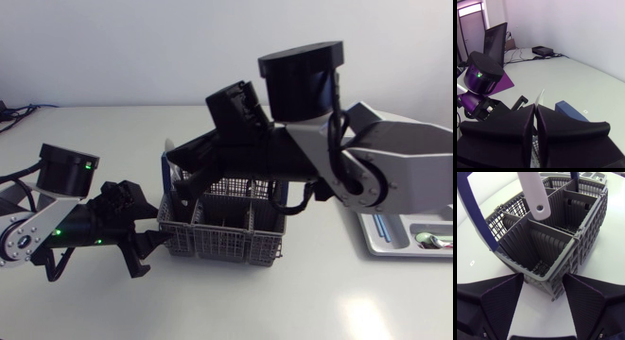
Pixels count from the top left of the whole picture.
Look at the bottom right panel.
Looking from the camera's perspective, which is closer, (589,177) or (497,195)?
(589,177)

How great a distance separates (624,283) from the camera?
155 millimetres

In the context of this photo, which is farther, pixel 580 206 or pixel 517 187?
pixel 517 187

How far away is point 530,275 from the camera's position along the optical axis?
9.8cm

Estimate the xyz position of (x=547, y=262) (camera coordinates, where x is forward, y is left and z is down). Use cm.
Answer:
(20.5, -1.3, 1.3)

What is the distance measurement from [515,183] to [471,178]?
0.316 meters

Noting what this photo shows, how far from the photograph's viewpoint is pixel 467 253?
12.03 inches

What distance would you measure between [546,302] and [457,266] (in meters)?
0.323

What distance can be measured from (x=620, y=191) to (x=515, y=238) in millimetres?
524

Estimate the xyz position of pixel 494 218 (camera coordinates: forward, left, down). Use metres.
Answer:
(0.182, 0.091, -0.071)

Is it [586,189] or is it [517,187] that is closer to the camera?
[586,189]

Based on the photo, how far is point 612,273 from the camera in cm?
17.5

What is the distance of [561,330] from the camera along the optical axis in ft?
0.477

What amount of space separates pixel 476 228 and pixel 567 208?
0.596 feet

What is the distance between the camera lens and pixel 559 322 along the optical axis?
15.4 cm

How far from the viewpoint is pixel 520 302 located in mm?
188

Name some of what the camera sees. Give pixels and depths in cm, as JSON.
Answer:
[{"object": "basket", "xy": [552, 242], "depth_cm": 14.8}]

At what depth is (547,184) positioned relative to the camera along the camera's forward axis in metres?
0.224
